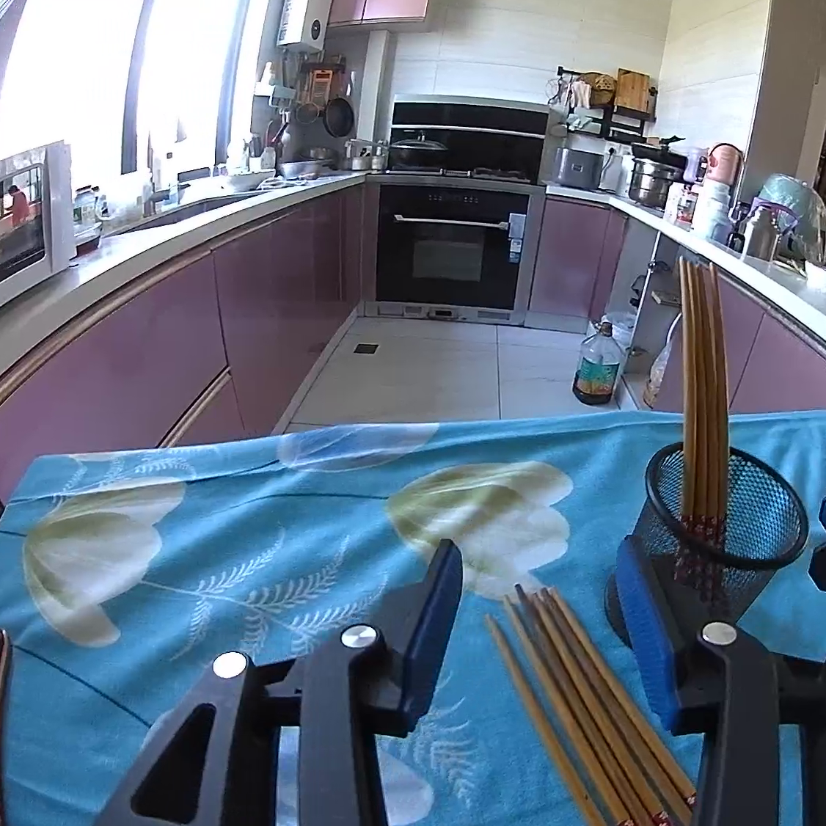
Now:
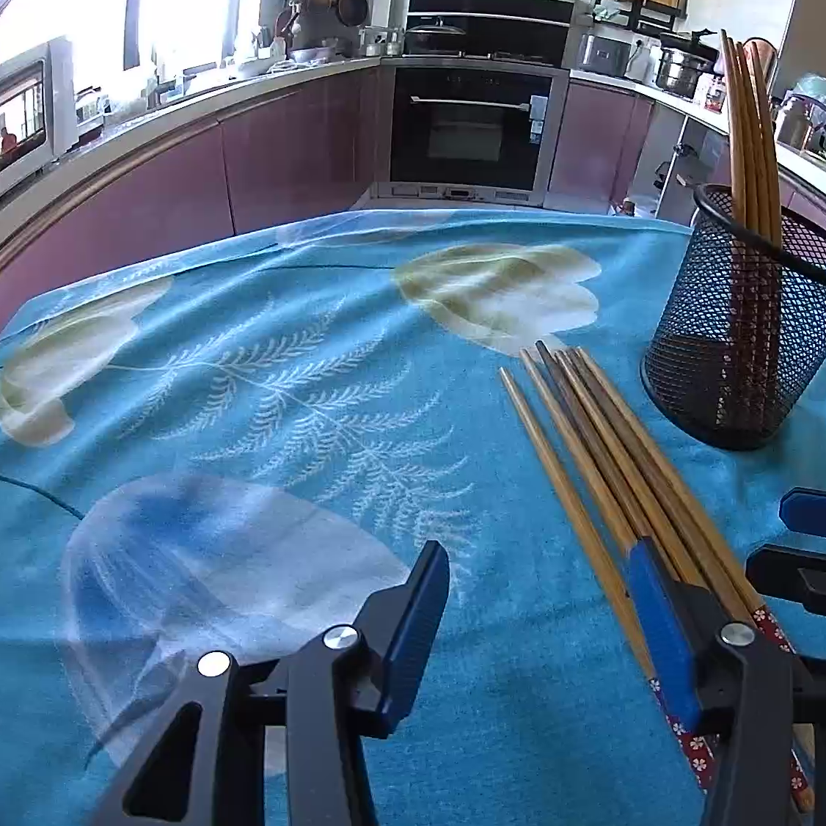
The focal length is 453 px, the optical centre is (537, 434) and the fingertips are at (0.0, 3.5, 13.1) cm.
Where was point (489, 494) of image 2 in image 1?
[483, 727]
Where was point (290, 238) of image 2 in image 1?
[291, 456]
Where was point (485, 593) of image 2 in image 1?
[485, 800]
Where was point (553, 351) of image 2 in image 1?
[529, 593]
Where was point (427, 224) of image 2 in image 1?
[413, 443]
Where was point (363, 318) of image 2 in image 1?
[366, 561]
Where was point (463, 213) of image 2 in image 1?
[445, 429]
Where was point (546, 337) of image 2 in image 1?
[523, 578]
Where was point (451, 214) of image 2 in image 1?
[435, 430]
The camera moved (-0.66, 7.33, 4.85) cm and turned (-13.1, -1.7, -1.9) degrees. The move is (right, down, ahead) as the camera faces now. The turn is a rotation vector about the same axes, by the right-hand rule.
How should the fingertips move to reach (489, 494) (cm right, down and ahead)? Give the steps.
Match in image 1: (483, 727)
Lens distortion: too large to triangulate
Depth by eye ~ 16.3 cm
Right of the camera = (x - centre x) * depth / focal length = (489 - 537) * 16.3 / 453 = -1.7 cm
Down from the camera = (y - centre y) * depth / focal length = (494 - 434) * 16.3 / 453 = 2.2 cm
From the fingertips = (right, down, depth) - fingertips = (-1.7, 2.2, 16.3) - (0.0, 3.5, 13.1) = (-1.7, -1.3, 3.2) cm
Is that point where the fingertips would close? no
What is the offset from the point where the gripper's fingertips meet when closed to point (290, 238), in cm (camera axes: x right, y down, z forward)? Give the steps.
Match in image 1: (291, 456)
Lens distortion: too large to triangulate
Depth by eye ~ 25.2 cm
Right of the camera ~ -16.7 cm
Down from the camera ~ -13.2 cm
From the fingertips = (right, down, depth) - fingertips = (-16.7, -13.2, 25.2) - (0.0, 3.5, 13.1) = (-16.7, -16.7, 12.1) cm
Is that point where the fingertips would close? no
